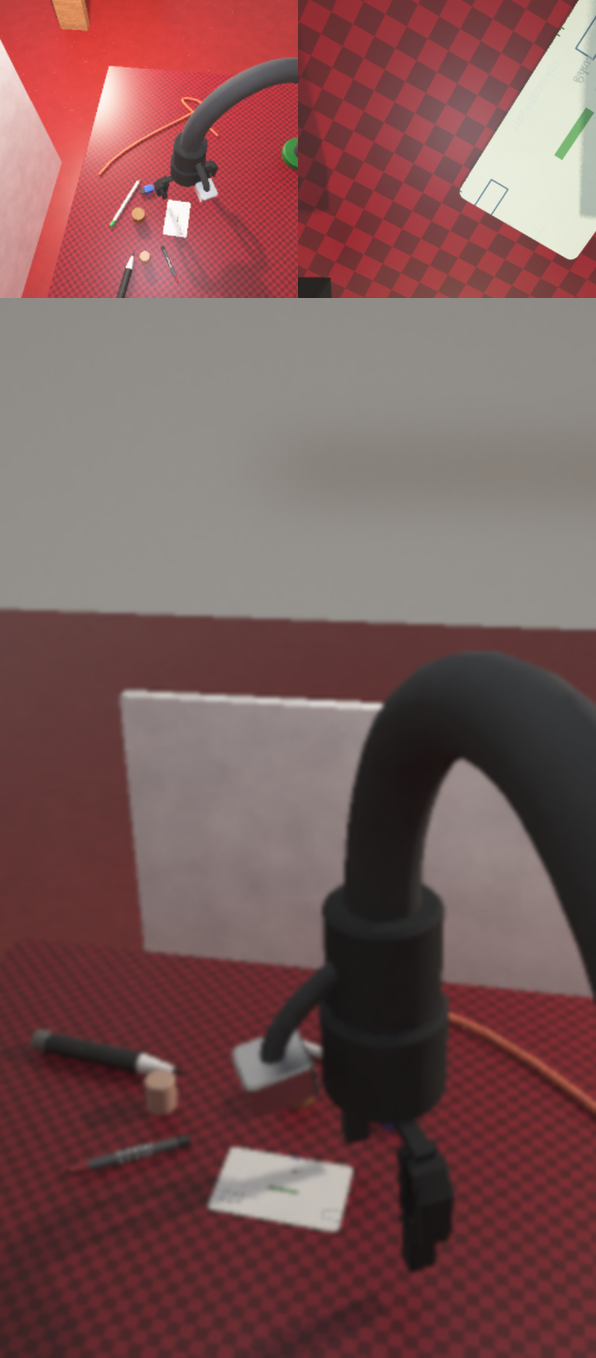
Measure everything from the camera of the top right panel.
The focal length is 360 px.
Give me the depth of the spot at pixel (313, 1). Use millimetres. 125 millimetres.
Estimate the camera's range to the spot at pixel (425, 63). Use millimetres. 129 millimetres.
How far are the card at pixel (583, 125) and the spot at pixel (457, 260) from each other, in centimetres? 7.0 centimetres.
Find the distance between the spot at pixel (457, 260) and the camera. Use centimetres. 14.1 centimetres.
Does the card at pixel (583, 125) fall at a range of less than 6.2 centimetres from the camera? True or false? False.
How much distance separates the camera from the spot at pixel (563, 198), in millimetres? 137 millimetres.
